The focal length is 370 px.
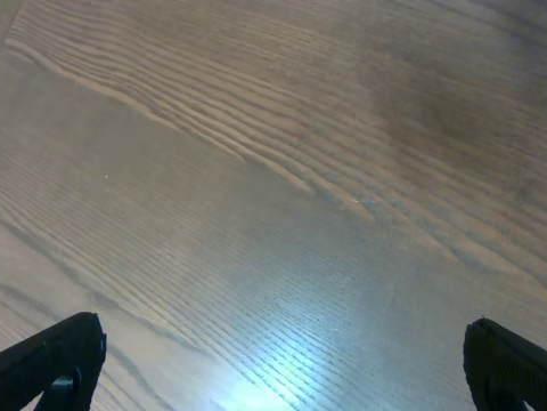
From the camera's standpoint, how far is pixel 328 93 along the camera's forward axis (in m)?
0.345

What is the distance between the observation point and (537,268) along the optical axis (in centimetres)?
28.0

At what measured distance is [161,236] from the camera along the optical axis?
380mm

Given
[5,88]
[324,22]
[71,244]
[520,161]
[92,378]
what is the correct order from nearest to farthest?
1. [92,378]
2. [520,161]
3. [324,22]
4. [71,244]
5. [5,88]

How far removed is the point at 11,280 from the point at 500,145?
20.55 inches

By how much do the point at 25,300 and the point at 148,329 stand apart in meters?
0.162

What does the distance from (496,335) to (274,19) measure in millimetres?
364

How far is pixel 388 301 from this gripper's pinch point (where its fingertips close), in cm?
23.9

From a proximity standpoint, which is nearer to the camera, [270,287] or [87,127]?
[270,287]

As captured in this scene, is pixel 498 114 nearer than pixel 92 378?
No

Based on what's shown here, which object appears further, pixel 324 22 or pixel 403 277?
pixel 324 22

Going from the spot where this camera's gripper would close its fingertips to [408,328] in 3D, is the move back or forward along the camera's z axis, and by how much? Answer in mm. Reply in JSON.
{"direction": "forward", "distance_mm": 208}

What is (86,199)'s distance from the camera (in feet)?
1.352

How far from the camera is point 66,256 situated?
1.349ft

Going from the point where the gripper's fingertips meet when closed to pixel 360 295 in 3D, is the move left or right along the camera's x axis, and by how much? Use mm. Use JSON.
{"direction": "right", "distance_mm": 73}

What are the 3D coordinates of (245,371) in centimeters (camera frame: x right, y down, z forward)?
(-2.5, 15.2, 33.9)

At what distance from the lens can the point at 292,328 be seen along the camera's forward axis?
13.03 inches

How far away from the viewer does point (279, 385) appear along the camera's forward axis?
328 mm

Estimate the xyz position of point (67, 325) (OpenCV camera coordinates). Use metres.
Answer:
(-0.046, 0.027, 0.084)

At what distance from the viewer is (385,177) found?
321mm

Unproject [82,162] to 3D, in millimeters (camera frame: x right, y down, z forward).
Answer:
(-213, -48, 419)

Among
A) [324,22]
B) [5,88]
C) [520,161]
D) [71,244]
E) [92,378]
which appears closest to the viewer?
[92,378]

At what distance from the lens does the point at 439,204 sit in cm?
30.6

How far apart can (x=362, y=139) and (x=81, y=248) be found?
1.038 ft

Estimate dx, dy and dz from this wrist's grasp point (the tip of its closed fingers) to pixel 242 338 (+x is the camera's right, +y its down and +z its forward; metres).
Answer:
(-0.031, 0.089, 0.248)

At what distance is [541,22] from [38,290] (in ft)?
1.829

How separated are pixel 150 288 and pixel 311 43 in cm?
28.9
